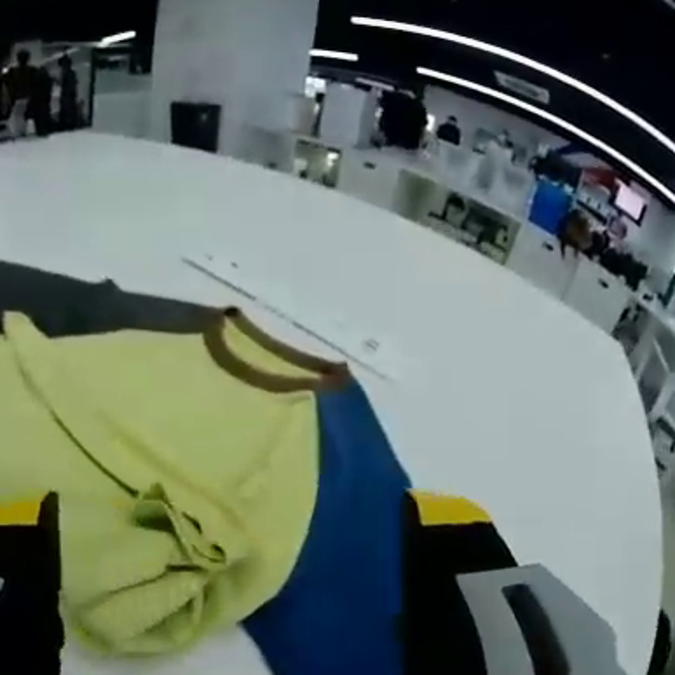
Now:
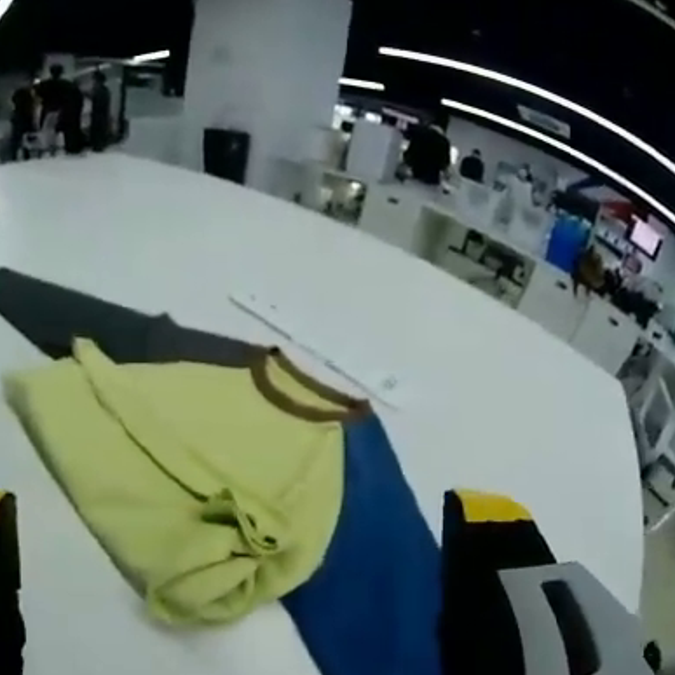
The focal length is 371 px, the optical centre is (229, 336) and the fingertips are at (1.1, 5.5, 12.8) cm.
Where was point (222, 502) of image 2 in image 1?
[151, 502]
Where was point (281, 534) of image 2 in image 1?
[233, 540]
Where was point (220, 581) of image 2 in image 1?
[155, 604]
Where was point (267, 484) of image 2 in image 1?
[219, 472]
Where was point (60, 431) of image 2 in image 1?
out of view
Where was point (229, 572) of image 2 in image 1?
[167, 592]
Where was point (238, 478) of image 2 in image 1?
[181, 467]
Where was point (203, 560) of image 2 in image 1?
[134, 576]
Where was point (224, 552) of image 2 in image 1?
[158, 565]
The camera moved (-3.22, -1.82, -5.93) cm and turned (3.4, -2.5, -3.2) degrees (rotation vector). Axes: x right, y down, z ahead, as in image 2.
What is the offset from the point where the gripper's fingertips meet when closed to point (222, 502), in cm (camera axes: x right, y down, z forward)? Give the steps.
Match in image 1: (151, 502)
Lens distortion: too large to triangulate
Estimated depth ≈ 23.3 cm
Right of the camera ≈ -0.5 cm
Down from the camera ≈ 11.3 cm
From the fingertips = (right, down, depth) - fingertips = (-0.5, 11.3, 23.3) - (1.1, 5.5, 12.8) = (-1.6, 5.8, 10.5) cm
Is that point where the fingertips would close? no
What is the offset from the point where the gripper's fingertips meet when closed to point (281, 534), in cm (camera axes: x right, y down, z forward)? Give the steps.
Match in image 1: (233, 540)
Lens distortion: too large to triangulate
Estimated depth ≈ 23.0 cm
Right of the camera ≈ 3.6 cm
Down from the camera ≈ 13.8 cm
From the fingertips = (right, down, depth) - fingertips = (3.6, 13.8, 23.0) - (1.1, 5.5, 12.8) = (2.5, 8.3, 10.2) cm
Is that point where the fingertips would close? no
